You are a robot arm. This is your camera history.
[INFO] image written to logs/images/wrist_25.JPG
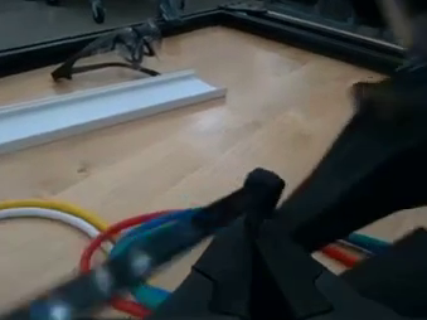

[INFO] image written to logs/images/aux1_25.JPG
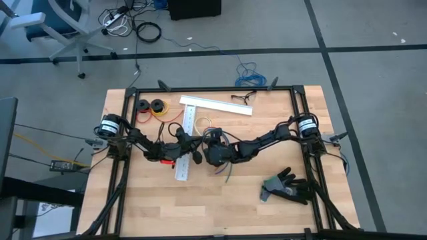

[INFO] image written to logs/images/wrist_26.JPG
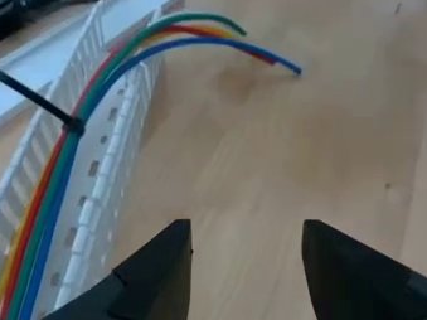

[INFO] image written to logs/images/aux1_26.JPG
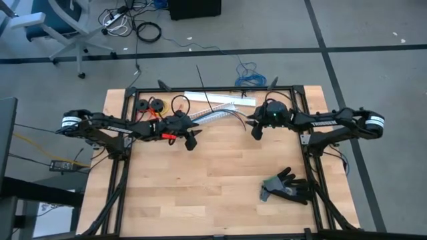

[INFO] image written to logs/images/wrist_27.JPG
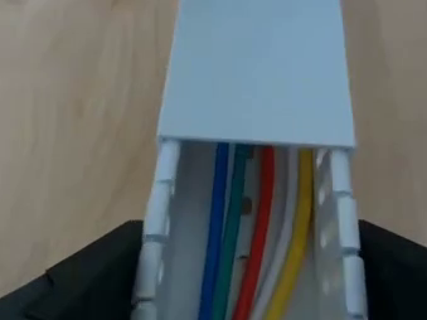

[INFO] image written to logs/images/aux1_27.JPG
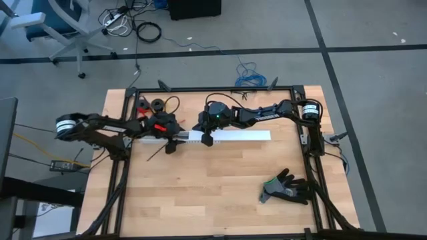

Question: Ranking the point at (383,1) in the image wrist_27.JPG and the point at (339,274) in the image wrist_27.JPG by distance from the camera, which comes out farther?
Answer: point at (383,1) in the image wrist_27.JPG

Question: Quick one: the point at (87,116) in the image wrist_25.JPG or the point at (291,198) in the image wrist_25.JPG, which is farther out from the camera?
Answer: point at (87,116) in the image wrist_25.JPG

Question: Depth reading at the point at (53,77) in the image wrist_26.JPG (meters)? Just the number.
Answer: 0.319

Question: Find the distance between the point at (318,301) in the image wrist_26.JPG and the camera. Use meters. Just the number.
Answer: 0.094

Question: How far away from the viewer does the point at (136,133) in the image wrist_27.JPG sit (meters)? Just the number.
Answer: 0.165

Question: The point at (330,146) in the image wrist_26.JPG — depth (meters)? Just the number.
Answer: 0.287

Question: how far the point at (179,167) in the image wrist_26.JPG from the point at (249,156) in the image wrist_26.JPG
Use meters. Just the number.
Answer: 0.048

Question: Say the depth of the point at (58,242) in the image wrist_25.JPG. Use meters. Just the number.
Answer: 0.208

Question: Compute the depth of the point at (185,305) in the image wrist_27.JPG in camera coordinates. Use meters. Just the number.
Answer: 0.118

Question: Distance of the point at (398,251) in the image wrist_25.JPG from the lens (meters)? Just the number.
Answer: 0.149

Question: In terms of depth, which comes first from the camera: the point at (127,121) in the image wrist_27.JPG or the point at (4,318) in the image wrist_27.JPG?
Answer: point at (4,318) in the image wrist_27.JPG

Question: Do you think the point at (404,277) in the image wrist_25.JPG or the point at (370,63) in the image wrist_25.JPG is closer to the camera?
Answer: point at (404,277) in the image wrist_25.JPG

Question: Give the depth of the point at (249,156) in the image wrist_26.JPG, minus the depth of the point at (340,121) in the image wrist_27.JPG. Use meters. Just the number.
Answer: 0.173

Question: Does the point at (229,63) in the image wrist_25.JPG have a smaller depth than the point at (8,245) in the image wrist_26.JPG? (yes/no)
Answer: No

